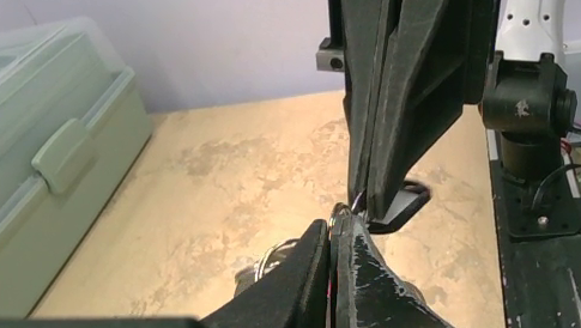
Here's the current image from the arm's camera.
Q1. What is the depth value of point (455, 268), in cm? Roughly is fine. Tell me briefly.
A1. The range from the camera to point (455, 268) is 50 cm.

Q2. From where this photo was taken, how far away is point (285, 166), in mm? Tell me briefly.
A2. The depth of point (285, 166) is 713 mm.

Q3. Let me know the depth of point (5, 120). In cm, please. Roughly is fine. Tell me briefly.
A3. Along the camera's viewing axis, point (5, 120) is 63 cm out.

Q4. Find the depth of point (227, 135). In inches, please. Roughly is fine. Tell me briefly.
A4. In camera coordinates, point (227, 135) has a depth of 32 in.

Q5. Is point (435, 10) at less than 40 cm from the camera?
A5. Yes.

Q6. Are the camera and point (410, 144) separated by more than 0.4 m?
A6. No.

